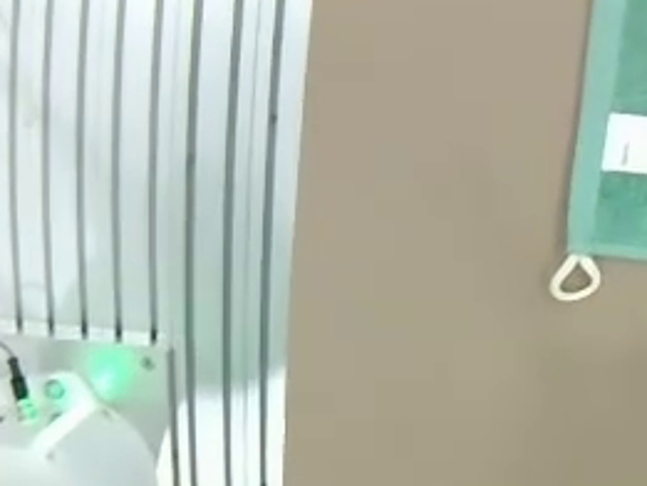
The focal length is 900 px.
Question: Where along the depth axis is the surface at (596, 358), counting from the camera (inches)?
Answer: 20.3 inches.

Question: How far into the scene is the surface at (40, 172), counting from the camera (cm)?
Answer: 68.8 centimeters.

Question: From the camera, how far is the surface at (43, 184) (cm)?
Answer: 69.1 centimeters.

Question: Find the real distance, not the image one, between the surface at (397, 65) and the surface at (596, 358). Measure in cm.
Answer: 20.8 centimeters.

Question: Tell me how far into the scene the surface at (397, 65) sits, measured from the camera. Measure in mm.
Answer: 492 millimeters.

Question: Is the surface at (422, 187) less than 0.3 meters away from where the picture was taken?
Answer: No.

